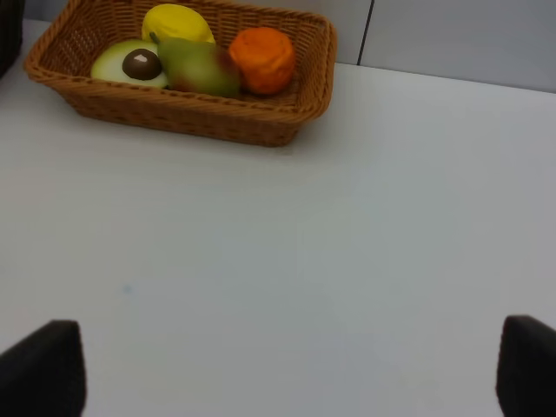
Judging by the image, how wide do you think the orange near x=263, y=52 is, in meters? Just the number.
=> 0.062
